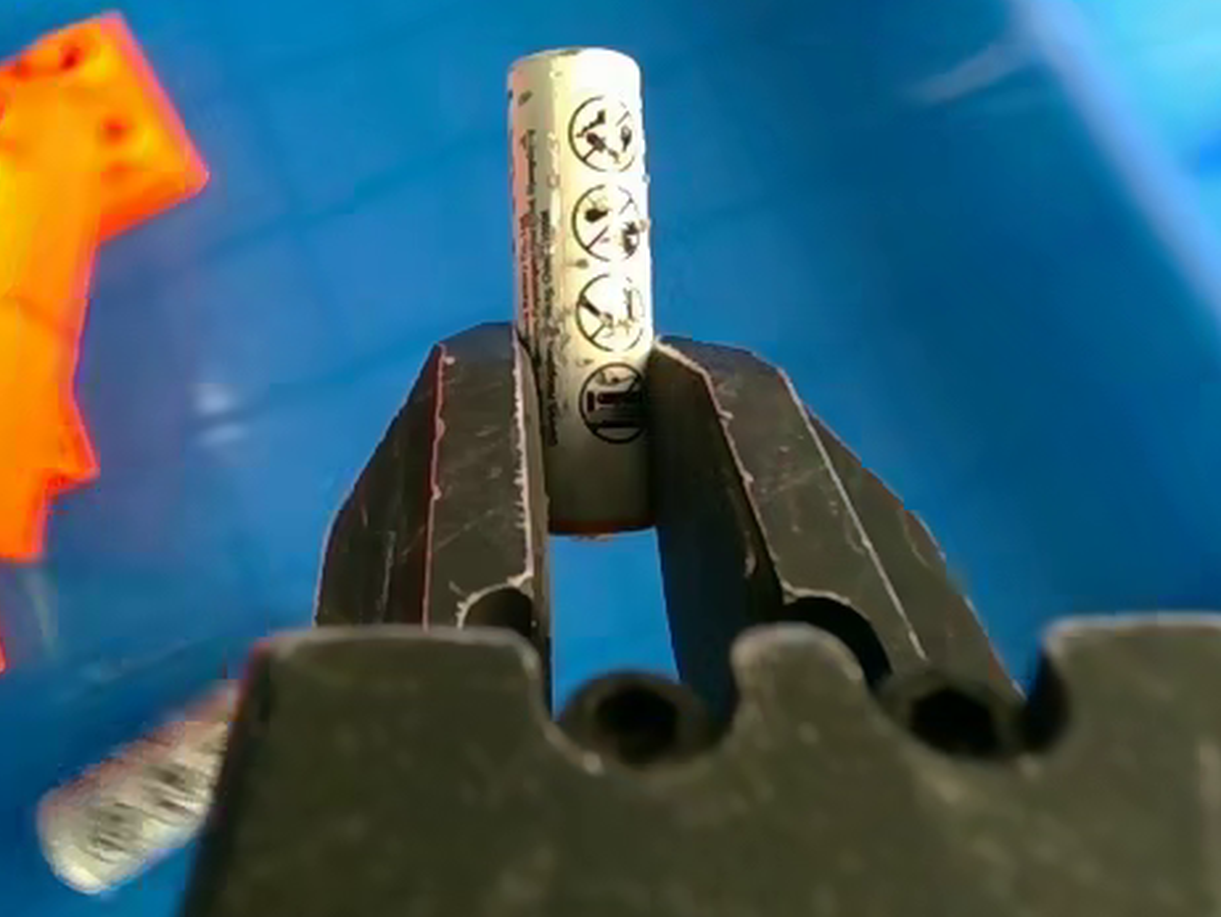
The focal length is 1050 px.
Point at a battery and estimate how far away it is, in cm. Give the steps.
Position in the image: (572, 101)
Opposite edges: (573, 48), (594, 534)
Span in pixels = sqrt((594 - 573)**2 + (534 - 48)**2) = 486 px
Real span ~ 5.0 cm
Distance = focal length * real span / span in pixels = 1050 * 5.0 / 486 = 10.8 cm
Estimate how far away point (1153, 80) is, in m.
0.17
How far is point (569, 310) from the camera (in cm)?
10.3
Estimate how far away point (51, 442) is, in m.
0.14
